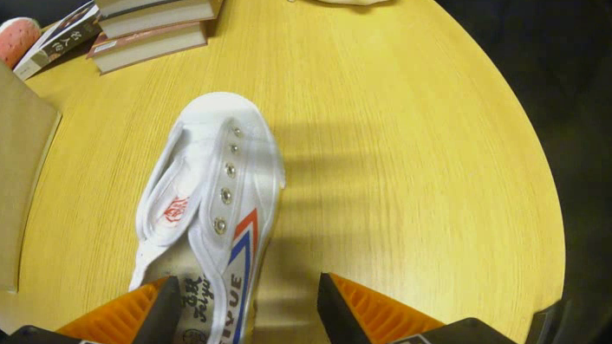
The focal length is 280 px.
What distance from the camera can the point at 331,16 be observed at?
0.344 metres

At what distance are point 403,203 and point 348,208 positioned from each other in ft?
0.143

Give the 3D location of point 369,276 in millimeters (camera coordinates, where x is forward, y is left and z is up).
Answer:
(187, -48, -84)

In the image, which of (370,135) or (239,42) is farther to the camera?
(239,42)

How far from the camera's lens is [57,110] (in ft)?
0.855

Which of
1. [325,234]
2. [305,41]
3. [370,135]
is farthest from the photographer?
[305,41]

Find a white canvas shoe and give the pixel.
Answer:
[211, 213]

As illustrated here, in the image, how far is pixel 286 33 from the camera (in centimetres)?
32.9

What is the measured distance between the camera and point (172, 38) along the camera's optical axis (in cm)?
29.2

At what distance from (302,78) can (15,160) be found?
0.332 metres

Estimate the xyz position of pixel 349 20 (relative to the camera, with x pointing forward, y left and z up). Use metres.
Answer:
(0.337, -0.071, 0.236)

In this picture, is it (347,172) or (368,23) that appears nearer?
(347,172)

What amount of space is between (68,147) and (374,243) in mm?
342

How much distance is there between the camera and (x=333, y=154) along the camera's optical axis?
23.8cm

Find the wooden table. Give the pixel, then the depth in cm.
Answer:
(406,179), 22.1 cm

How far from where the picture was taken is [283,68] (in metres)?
0.294

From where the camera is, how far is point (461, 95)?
0.844ft

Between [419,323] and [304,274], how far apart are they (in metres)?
0.111

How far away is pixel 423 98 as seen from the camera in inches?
10.22
